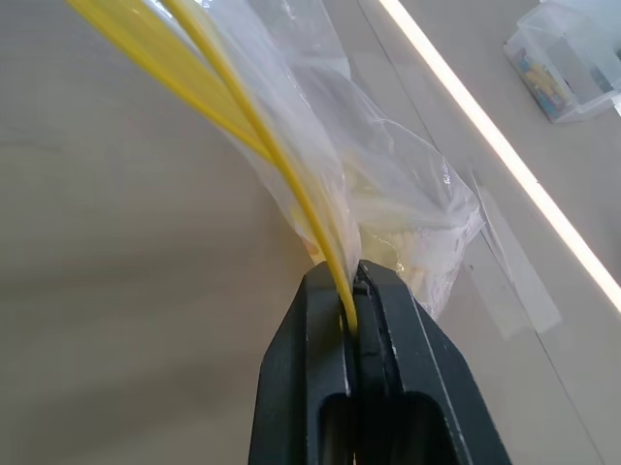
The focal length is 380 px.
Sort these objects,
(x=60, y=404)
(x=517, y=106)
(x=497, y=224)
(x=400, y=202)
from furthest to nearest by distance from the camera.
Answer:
(x=517, y=106) → (x=497, y=224) → (x=400, y=202) → (x=60, y=404)

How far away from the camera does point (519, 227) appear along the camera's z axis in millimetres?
243

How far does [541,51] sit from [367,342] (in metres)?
0.392

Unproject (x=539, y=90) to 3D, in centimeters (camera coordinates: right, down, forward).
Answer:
(21.5, -13.0, 35.1)

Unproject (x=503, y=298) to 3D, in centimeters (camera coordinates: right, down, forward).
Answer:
(10.4, 3.6, 20.1)

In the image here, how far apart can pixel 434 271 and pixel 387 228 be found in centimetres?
2.6

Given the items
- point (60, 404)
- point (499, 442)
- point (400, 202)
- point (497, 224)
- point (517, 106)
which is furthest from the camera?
point (517, 106)

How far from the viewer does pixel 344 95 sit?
6.89 inches

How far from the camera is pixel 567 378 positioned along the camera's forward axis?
200mm

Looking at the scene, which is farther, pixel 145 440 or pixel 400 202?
pixel 400 202

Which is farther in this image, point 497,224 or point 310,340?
point 497,224

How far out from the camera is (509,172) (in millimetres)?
270

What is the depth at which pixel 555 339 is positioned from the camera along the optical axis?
21.0cm

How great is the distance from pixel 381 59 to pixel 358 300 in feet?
0.706

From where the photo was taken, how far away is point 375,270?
0.080 m

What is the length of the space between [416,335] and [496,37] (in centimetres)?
41.4

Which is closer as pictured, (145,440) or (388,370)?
(388,370)

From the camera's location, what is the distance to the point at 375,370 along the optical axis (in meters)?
0.061

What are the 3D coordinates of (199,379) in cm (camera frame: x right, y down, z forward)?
(-2.8, 3.9, 9.8)

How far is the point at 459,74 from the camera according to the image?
296 millimetres

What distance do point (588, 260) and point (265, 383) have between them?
0.976 feet

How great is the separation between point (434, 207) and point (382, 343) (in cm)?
10.6

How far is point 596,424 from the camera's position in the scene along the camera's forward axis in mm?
195
